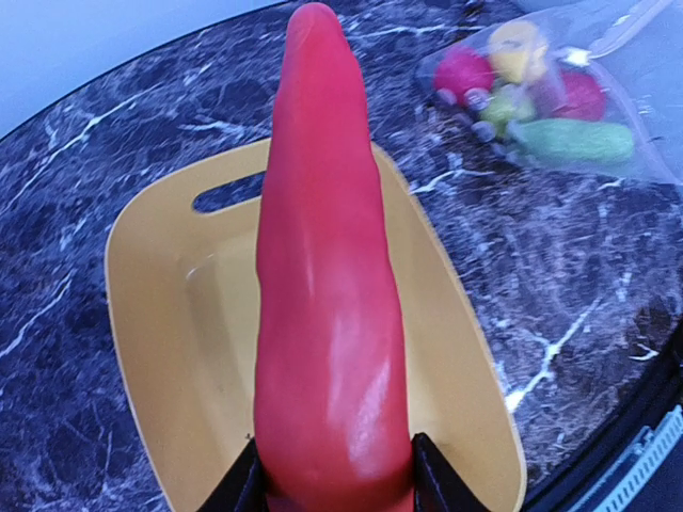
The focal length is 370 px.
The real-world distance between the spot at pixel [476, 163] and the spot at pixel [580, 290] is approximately 18.9 centimeters.
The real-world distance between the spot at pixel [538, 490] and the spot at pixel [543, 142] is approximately 33.9 centimeters.
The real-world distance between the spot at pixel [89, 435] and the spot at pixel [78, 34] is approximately 49.7 centimeters.
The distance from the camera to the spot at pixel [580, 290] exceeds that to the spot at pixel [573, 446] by 5.5 centimeters.
